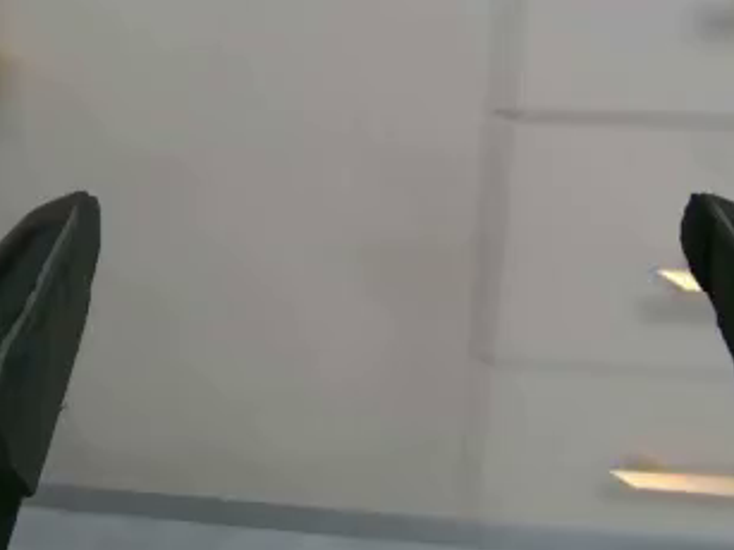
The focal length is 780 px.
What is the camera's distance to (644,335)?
678 millimetres

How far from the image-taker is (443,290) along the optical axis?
2.152ft

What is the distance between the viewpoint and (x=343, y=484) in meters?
0.84

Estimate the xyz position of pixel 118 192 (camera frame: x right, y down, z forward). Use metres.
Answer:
(-0.200, -0.066, 0.614)

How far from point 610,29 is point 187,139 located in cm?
31.0

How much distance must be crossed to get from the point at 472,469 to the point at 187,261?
0.36 metres

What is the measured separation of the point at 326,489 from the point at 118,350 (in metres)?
0.28

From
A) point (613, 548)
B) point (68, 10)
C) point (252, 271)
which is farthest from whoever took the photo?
point (613, 548)

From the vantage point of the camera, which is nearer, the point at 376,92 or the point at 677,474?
the point at 376,92

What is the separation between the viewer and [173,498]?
2.916 feet

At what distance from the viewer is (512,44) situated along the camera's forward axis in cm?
52.5

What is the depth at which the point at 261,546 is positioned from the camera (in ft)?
2.83

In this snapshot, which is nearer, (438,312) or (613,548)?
(438,312)

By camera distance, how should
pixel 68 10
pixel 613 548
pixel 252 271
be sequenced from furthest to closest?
1. pixel 613 548
2. pixel 252 271
3. pixel 68 10

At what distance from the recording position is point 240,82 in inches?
21.66

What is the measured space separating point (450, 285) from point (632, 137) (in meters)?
0.18

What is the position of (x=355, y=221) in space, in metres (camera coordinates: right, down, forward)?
(-0.012, -0.044, 0.622)

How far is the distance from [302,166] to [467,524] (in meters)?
0.47

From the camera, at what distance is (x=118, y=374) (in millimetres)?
745

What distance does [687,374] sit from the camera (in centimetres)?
70.4

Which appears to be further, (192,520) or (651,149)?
(192,520)

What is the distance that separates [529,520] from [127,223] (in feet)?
1.73

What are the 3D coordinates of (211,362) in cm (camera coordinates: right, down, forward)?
(-14.7, 8.0, 72.8)
